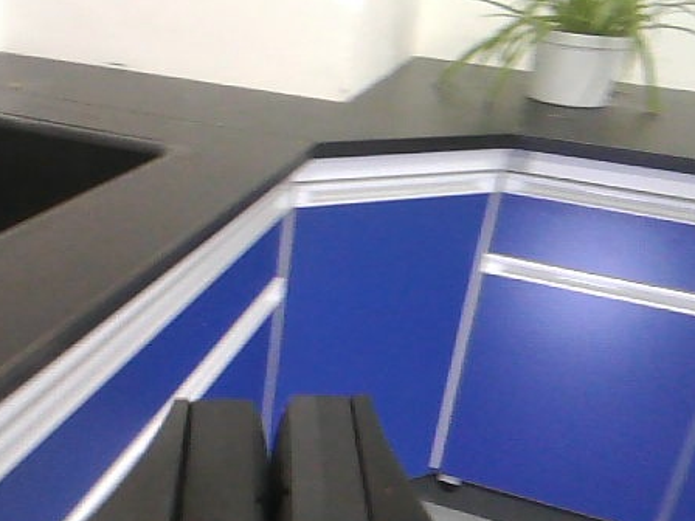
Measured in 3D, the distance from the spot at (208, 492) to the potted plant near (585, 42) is one hundred forty-four centimetres.
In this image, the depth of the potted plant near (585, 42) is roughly one hundred forty centimetres.
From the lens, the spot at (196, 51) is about one hundred thirty-three centimetres away.
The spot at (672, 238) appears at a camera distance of one hundred twenty-five centimetres.
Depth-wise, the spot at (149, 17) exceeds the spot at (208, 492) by one hundred twenty-three centimetres.
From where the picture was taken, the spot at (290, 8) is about one hundred twenty-six centimetres away.
